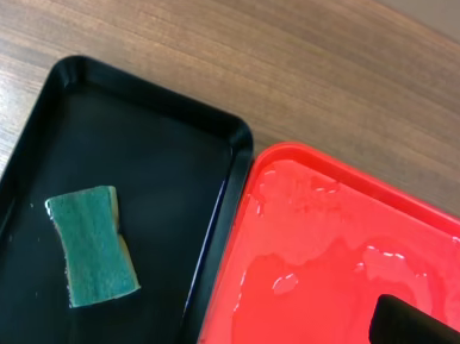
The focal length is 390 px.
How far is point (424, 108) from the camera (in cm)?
44.3
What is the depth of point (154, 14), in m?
0.395
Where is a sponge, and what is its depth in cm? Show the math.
Position in the image: (81, 210)
Endpoints: (79, 192), (106, 300)
Apparent size = sqrt((106 - 79)^2 + (300 - 192)^2) = 111 px
Actual size ≈ 8.9 cm
Depth = focal length * actual size / apparent size = 390 * 8.9 / 111 = 31.3 cm
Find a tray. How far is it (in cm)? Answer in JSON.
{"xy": [116, 132], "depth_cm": 36.0}
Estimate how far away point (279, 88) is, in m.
0.408
